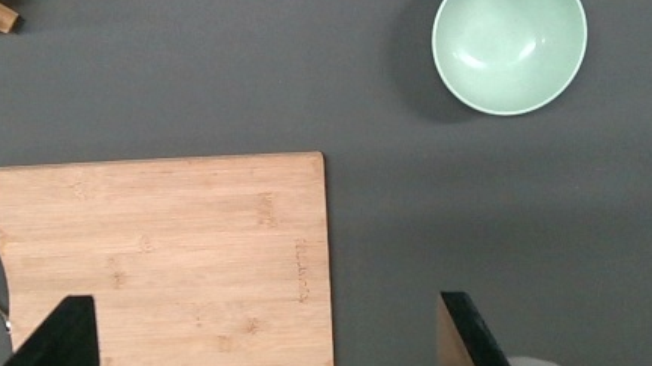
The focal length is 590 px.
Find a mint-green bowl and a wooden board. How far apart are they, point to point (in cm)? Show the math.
Mint-green bowl: pixel (510, 24), depth: about 54.5 cm
Wooden board: pixel (199, 255), depth: about 58.2 cm
Gap across the image: about 37.2 cm
Depth gap = 58.2 - 54.5 = 3.7 cm
Total distance = sqrt(gap across the image^2 + depth gap^2) = sqrt(37.2^2 + 3.7^2) = 37.4 cm
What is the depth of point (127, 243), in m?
0.58
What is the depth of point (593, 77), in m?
0.57
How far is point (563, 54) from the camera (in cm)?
52.1
